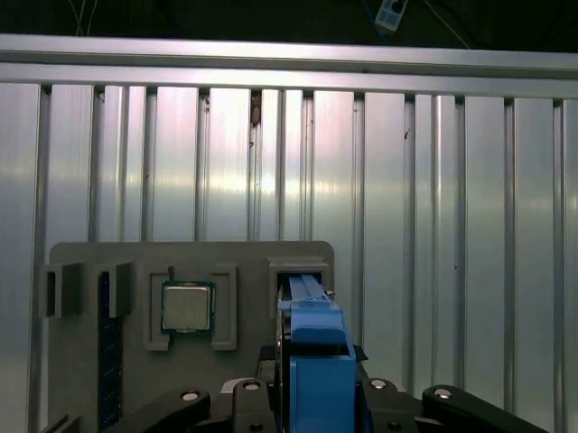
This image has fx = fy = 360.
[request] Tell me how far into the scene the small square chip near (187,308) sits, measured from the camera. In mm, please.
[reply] 247
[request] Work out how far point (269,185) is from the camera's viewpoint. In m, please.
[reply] 0.274
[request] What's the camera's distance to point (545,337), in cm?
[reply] 27.7
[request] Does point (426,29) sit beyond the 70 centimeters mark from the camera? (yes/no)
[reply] yes
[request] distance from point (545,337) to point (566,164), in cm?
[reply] 13.8
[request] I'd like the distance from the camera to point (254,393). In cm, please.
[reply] 10.7
